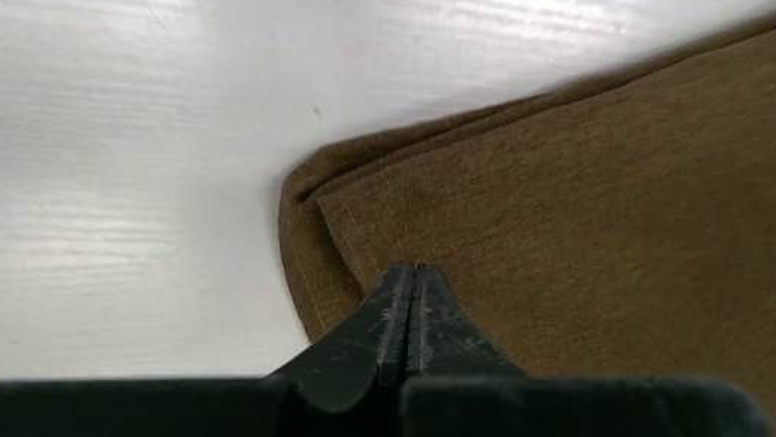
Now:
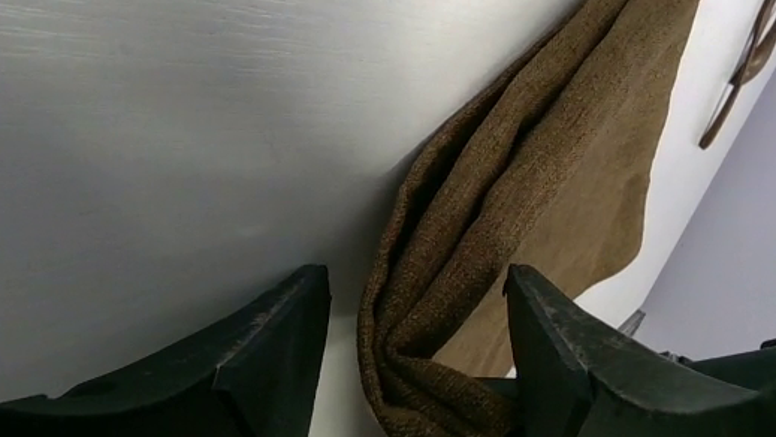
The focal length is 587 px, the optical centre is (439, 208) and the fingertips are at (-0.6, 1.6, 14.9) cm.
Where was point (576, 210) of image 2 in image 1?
[694, 313]
